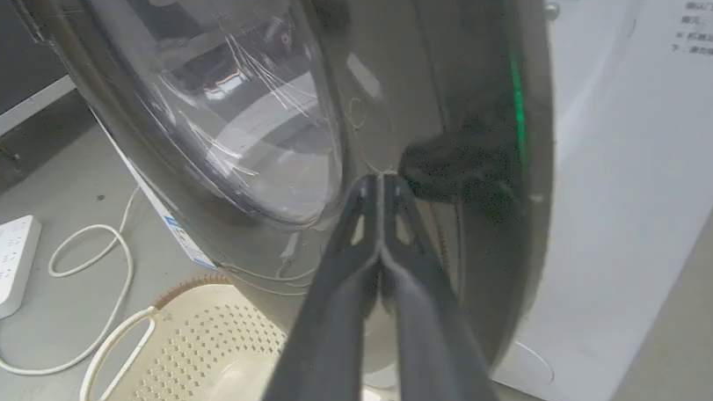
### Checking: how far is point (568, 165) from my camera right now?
10.2 inches.

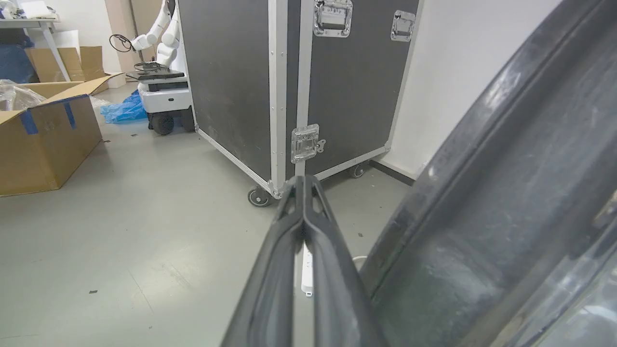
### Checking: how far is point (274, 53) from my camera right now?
24.3 inches.

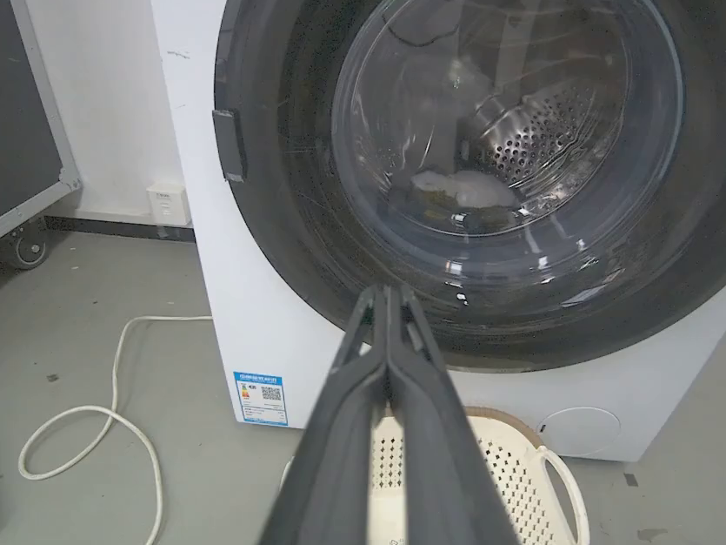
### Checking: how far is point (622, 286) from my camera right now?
15.6 inches.

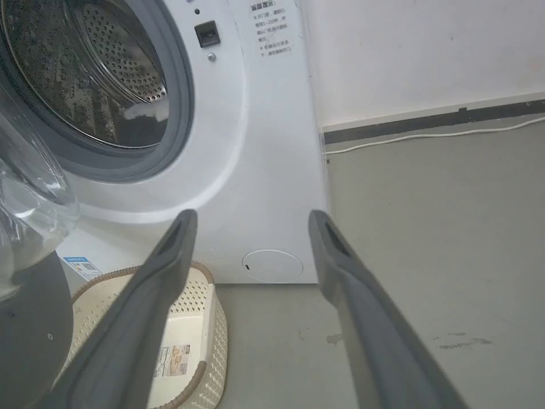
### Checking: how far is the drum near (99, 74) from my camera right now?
21.2 inches.

